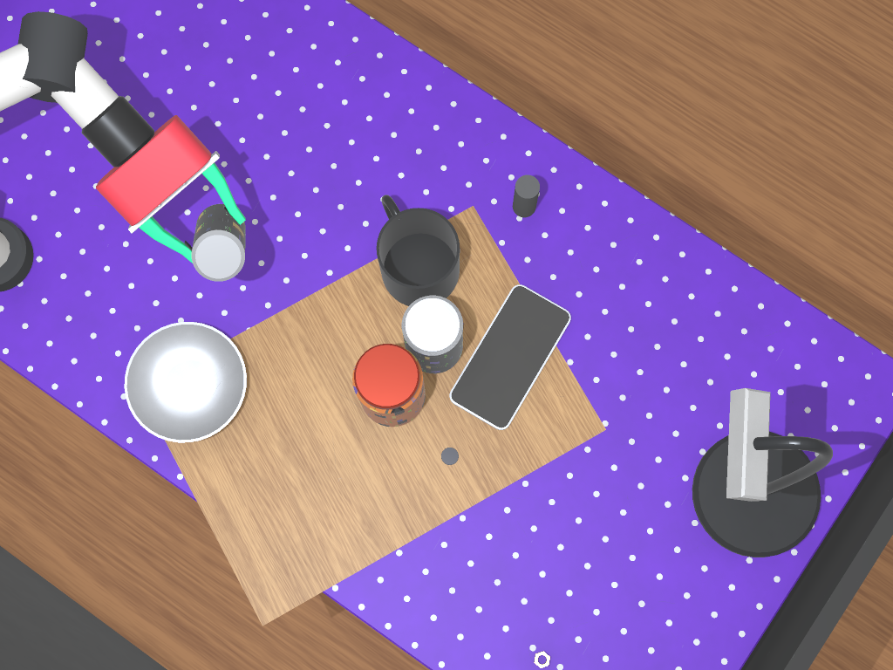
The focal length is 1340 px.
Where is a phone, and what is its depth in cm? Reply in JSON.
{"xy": [510, 357], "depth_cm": 153.8}
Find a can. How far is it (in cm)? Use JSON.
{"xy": [433, 333], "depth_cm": 142.9}
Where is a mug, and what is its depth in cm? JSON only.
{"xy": [417, 253], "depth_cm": 156.8}
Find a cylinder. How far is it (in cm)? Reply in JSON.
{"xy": [526, 195], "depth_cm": 150.7}
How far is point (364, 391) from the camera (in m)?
1.403
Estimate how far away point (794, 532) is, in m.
1.488
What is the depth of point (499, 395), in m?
1.530
